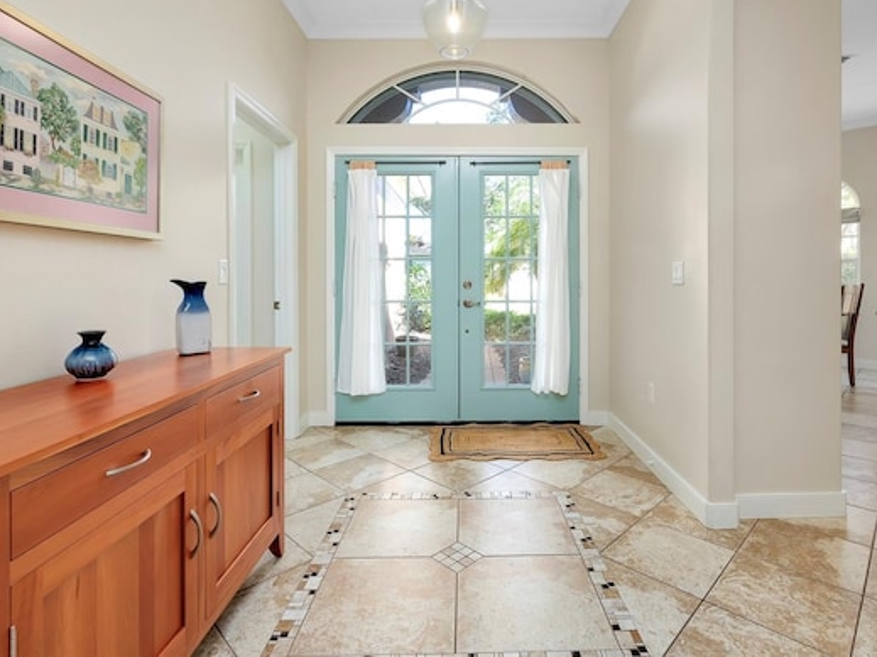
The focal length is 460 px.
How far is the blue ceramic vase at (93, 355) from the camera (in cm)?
122.6
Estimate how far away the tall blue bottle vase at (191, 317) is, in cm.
167.7
